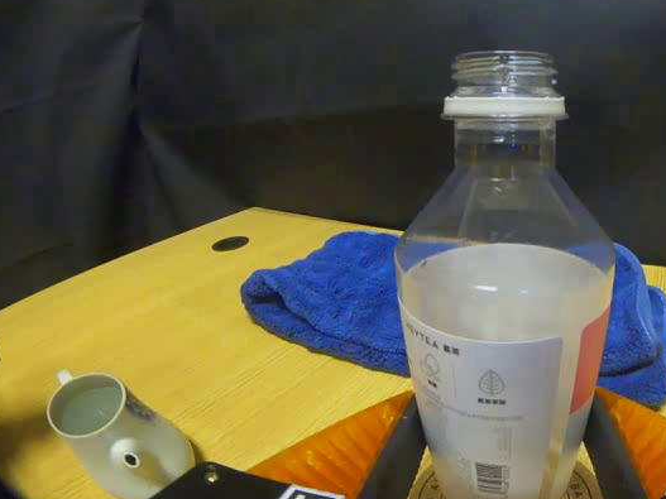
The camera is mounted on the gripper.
Query: What distance is the blue towel near (345, 297) from the camera at?
Result: 35.3 centimetres
Query: What depth does the camera see the spot at pixel (370, 111) at?
Result: 51.5 centimetres
Query: From this vantage point, how far off is the spot at pixel (589, 322)?
Result: 7.8 centimetres
Query: Give me the range from the camera to the spot at pixel (331, 97).
Result: 55.3 centimetres
Query: What distance separates the spot at pixel (546, 37) from the camera?
Result: 32.1 centimetres
